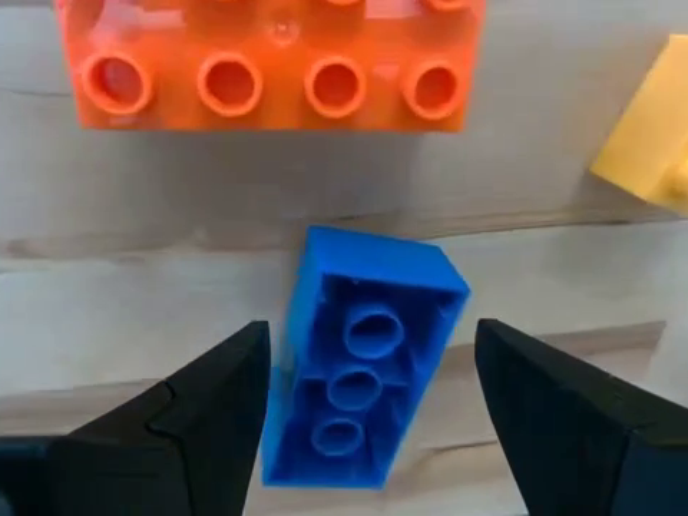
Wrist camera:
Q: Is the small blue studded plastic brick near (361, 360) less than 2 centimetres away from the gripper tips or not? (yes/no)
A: yes
